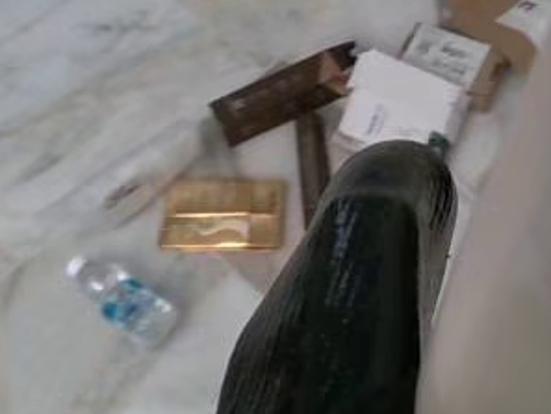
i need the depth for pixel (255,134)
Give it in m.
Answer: 0.924 m
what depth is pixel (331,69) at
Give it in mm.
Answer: 915 mm
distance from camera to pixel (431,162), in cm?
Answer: 12.2 cm
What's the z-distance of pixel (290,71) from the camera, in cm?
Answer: 92.0 cm
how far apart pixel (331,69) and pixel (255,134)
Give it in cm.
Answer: 12.2 cm
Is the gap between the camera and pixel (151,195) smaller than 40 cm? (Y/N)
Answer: N
